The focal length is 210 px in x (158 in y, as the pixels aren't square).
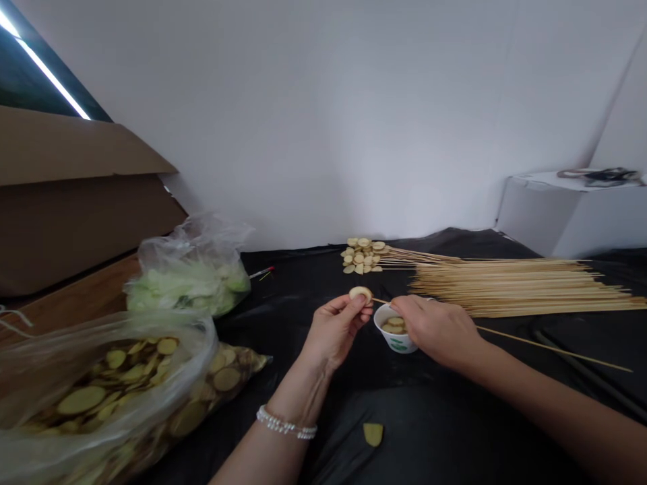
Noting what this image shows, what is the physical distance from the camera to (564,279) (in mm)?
325

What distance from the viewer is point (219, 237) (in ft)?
1.602

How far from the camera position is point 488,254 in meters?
0.475

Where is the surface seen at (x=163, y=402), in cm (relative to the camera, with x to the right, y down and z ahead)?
(-15.6, 21.1, 23.6)

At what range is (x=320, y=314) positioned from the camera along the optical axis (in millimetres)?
293

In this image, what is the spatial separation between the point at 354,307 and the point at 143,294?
37.4 centimetres

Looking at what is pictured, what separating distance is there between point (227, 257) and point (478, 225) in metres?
0.730

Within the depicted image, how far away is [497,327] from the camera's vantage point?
29.1 cm

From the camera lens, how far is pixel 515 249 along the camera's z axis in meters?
0.474

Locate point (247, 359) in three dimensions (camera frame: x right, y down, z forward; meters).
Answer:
(-0.114, 0.243, 0.348)

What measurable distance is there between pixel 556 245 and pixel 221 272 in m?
0.766

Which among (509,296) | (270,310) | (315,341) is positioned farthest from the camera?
(270,310)

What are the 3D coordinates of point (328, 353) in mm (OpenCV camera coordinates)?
(7, 173, 247)

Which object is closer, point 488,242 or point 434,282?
point 434,282

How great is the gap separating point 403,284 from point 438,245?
227 millimetres

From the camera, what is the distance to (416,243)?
61.4 cm

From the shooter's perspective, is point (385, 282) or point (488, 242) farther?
point (488, 242)

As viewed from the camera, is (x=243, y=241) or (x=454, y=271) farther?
(x=243, y=241)

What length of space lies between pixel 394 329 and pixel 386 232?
0.452 m

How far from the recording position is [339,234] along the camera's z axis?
707mm

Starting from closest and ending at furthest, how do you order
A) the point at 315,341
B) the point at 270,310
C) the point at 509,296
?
1. the point at 315,341
2. the point at 509,296
3. the point at 270,310

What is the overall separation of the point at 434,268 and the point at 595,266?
0.314 metres

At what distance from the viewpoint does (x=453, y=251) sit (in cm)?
52.3
